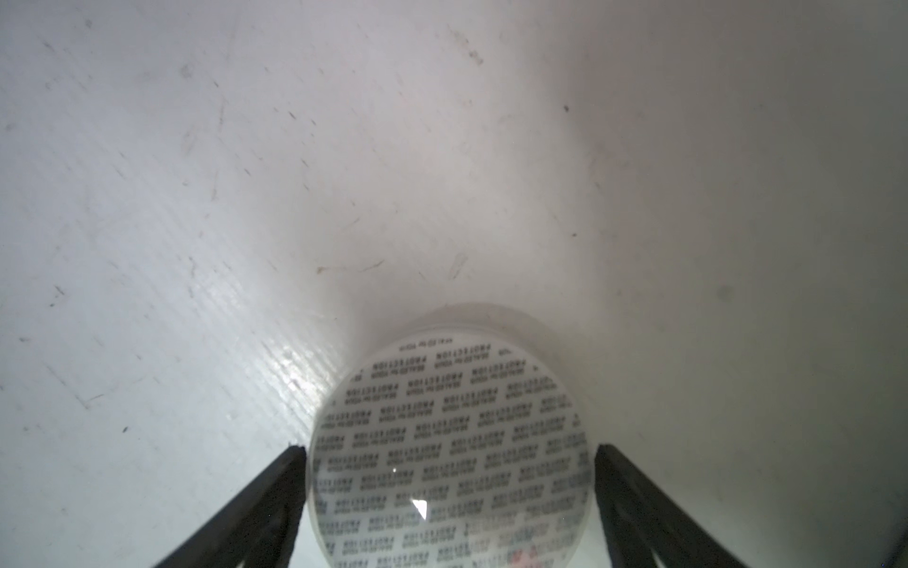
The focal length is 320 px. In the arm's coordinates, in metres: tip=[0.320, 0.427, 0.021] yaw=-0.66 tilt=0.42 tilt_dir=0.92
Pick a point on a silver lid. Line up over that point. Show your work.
Silver lid: at (452, 418)
Going straight down, the gripper lands at: (453, 462)
Gap right in the image ≈ 0.000 m
Gap up in the image ≈ 0.015 m
Image right, in the arm's axes = (cos(yaw), sin(yaw)) = (cos(-0.66), sin(-0.66)) = (0.790, -0.613)
Image up, in the arm's axes = (-sin(yaw), cos(yaw)) = (0.613, 0.790)
Move = gap right × image right + gap up × image up = 0.000 × (0.790, -0.613) + 0.015 × (0.613, 0.790) = (0.009, 0.012) m
Goal = tip + move = (0.320, 0.427) + (0.009, 0.012) = (0.329, 0.439) m
Length of the move = √(0.009² + 0.012²) = 0.015 m
Already lined up (within 0.02 m)? 0.015 < 0.02, so yes
